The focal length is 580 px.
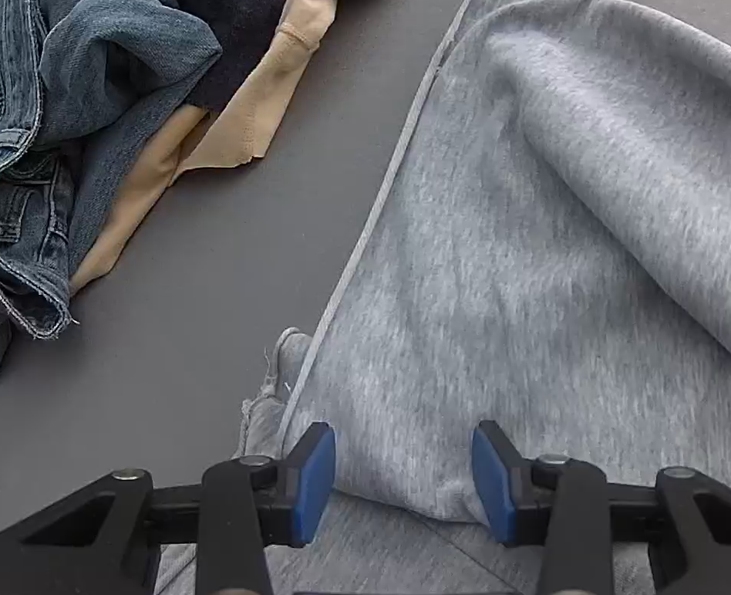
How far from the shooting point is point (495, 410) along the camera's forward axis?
0.552ft

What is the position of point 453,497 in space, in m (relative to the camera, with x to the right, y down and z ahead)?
(0.025, 0.058, 0.159)

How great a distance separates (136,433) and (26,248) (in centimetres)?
13.5

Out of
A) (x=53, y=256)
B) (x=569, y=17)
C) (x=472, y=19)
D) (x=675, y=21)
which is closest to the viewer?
(x=675, y=21)

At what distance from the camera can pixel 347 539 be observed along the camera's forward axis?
0.573 ft

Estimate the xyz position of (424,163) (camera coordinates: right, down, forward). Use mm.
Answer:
(23, -53, 222)

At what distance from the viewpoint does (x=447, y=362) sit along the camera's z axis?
0.599 ft

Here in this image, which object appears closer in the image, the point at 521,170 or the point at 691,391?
the point at 691,391

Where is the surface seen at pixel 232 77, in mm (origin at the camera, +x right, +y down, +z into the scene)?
(-71, -115, 281)

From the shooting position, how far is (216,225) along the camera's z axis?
0.902 feet

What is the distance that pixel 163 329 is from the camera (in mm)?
265

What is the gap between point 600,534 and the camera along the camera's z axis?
74 mm

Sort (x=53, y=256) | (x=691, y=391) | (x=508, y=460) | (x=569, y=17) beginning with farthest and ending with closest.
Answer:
(x=53, y=256)
(x=569, y=17)
(x=691, y=391)
(x=508, y=460)

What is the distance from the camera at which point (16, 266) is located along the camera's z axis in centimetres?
25.8

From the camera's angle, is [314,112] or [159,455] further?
[314,112]

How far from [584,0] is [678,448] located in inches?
7.11

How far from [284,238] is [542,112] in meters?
0.12

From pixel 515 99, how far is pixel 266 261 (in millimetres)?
124

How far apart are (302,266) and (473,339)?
0.276ft

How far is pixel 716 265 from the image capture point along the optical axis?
12.9 centimetres

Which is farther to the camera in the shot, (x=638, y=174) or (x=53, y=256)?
(x=53, y=256)

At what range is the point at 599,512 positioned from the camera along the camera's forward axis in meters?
0.08

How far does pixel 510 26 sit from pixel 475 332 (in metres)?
0.14
